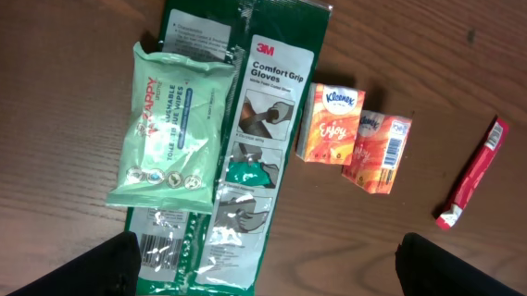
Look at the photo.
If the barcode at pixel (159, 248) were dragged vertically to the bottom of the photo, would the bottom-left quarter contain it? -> yes
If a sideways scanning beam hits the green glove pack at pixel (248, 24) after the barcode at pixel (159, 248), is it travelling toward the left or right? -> right
